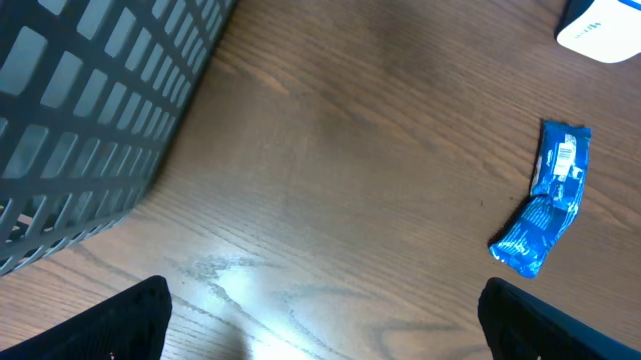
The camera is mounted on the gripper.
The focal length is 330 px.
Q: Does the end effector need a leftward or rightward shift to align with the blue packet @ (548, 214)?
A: Right.
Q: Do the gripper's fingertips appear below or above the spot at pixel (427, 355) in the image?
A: Above.
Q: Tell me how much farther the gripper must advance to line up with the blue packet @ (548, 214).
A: 24.2 centimeters.
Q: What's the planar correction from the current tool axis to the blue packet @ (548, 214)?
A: Right 25.7 centimeters / down 12.4 centimeters.
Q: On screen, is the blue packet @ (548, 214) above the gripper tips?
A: Yes.
